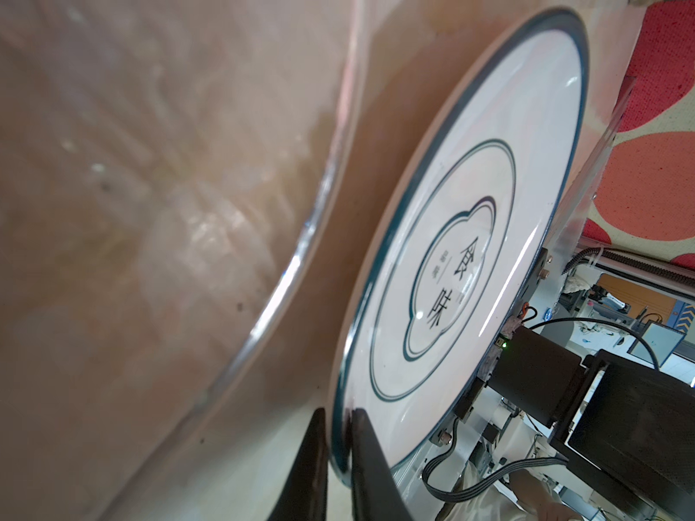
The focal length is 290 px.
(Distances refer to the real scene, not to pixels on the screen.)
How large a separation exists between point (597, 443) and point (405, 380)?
0.161 meters

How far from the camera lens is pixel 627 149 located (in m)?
0.379

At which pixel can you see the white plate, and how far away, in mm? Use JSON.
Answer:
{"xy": [471, 248], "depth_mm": 129}

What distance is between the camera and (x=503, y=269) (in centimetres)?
17.8

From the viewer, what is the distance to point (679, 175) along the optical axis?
1.196ft

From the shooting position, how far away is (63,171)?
0.114ft

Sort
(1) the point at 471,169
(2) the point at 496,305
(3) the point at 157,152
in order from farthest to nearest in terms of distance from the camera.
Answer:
1. (2) the point at 496,305
2. (1) the point at 471,169
3. (3) the point at 157,152

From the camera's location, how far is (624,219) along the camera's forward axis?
455 mm

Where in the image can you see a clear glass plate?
[110, 202]

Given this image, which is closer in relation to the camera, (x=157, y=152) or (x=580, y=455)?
(x=157, y=152)

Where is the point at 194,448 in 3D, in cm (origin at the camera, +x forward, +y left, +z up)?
(7.0, 3.7, -4.2)

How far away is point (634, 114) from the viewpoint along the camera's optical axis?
0.346 m

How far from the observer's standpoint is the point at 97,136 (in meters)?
0.036

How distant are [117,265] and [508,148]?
12.4cm

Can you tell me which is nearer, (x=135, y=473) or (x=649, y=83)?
(x=135, y=473)

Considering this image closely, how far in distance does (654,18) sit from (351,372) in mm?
425

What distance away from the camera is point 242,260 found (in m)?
0.059

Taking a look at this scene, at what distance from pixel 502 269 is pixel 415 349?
0.271 ft

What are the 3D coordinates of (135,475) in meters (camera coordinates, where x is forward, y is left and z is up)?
(0.061, 0.045, -0.043)
